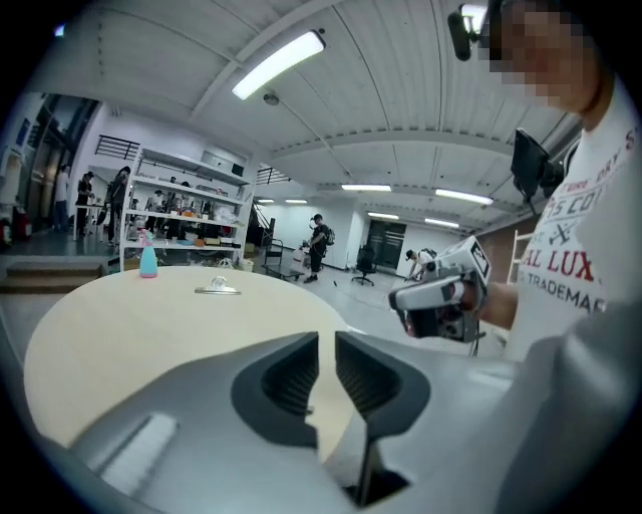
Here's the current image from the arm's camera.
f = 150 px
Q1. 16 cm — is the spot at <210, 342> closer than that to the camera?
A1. no

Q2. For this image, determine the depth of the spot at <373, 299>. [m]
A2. Depth: 3.101 m.

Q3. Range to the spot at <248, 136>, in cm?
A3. Roughly 238.2 cm from the viewpoint.

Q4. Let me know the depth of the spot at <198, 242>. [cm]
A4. It's roughly 197.0 cm from the lens.

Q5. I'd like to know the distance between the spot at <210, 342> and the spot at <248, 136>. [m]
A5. Looks like 3.631 m.

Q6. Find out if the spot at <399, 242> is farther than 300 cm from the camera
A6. yes

